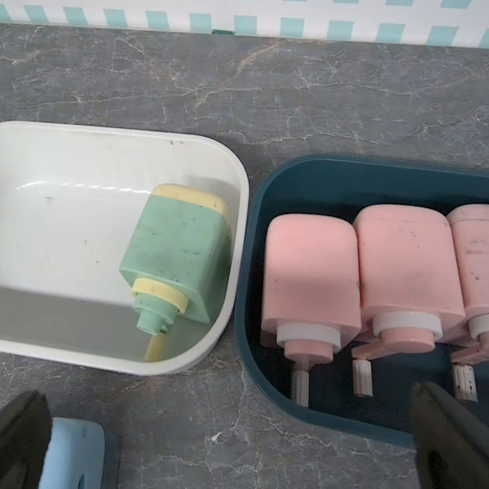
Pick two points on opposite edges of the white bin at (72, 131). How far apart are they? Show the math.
Physical size ≈ 17.2 cm
Opposite edges: (40, 358), (77, 125)
Size in the image = √((77 - 40)² + (358 - 125)²) = 236 px
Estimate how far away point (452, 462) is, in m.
0.076
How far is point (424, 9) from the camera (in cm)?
42.9
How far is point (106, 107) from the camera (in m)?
0.410
